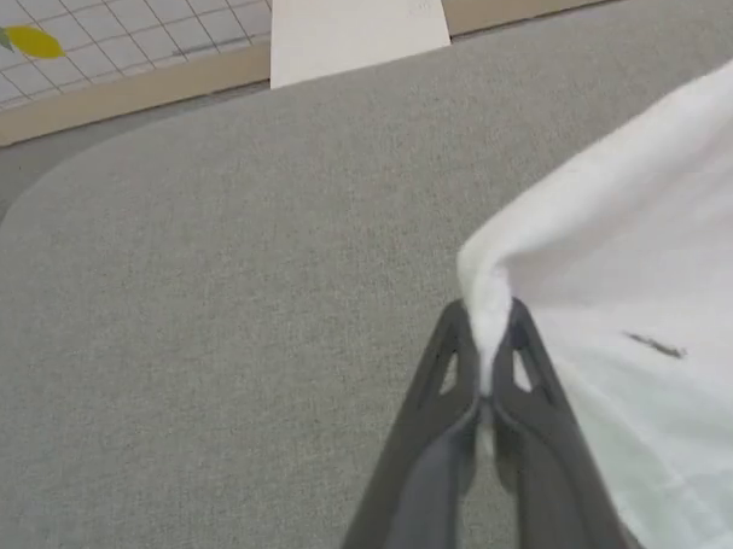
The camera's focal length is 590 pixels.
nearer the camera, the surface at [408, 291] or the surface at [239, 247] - The surface at [408, 291].
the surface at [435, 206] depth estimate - 288 mm.
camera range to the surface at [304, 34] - 769 mm.
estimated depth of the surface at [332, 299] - 279 mm.
